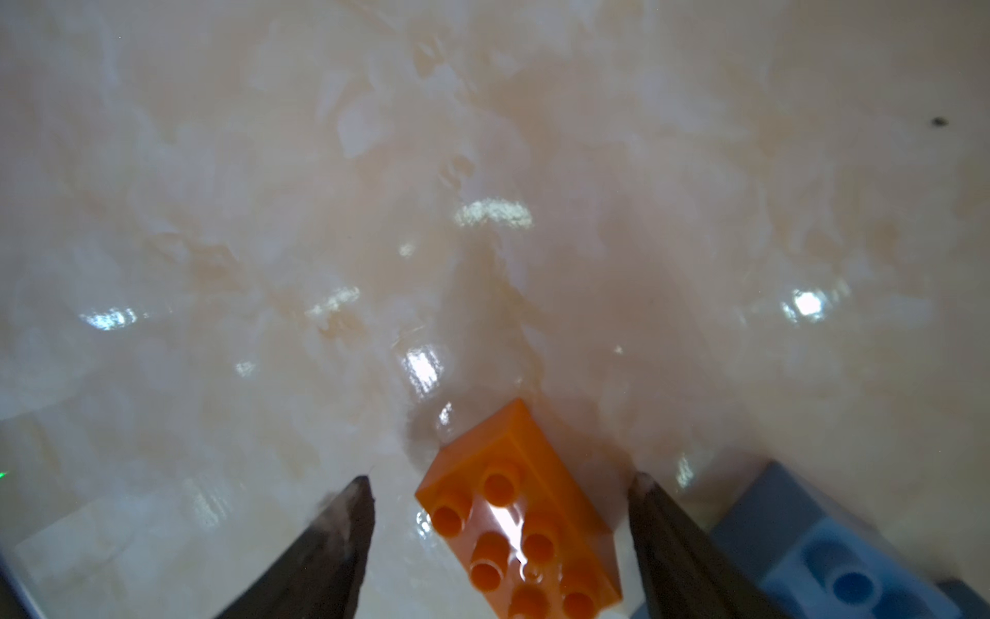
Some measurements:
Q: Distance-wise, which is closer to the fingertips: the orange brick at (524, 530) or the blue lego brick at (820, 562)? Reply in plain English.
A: The answer is the orange brick.
